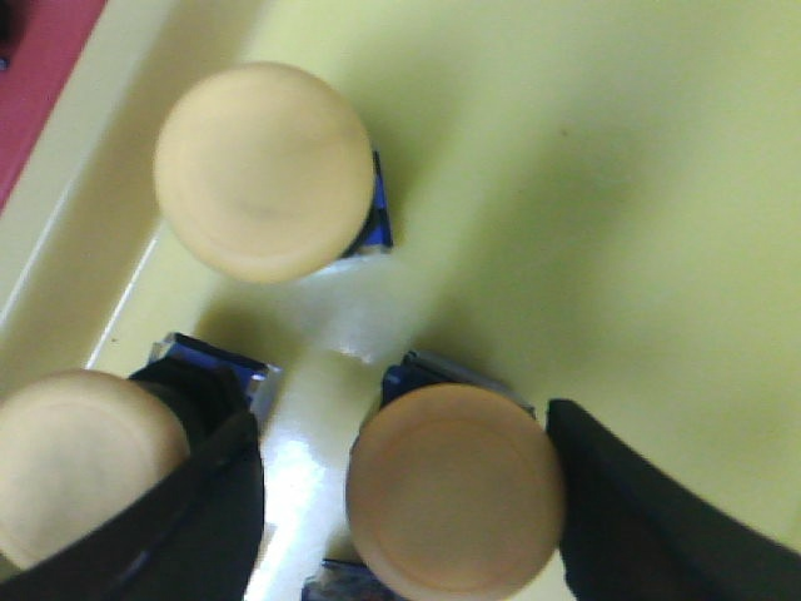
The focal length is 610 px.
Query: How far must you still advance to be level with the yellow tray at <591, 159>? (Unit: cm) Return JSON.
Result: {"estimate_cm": 8.4}
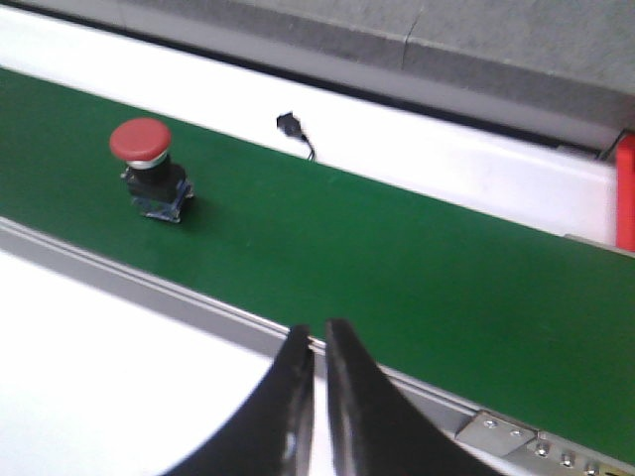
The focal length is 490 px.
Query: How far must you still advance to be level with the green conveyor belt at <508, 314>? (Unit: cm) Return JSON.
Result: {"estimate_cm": 19.0}
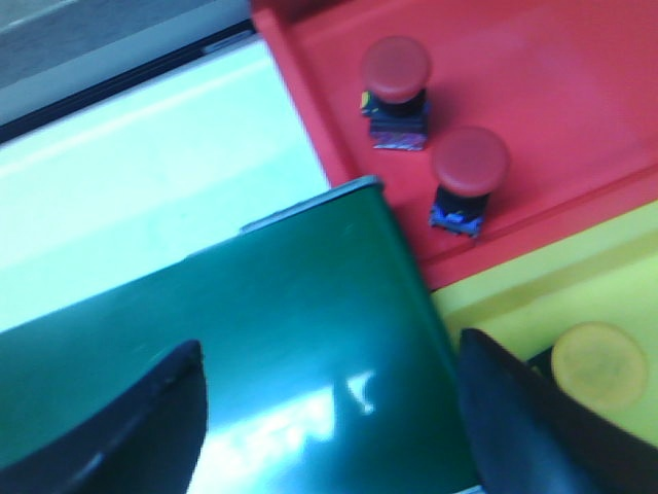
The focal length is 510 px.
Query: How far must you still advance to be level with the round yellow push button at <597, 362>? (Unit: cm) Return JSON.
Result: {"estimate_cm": 8.8}
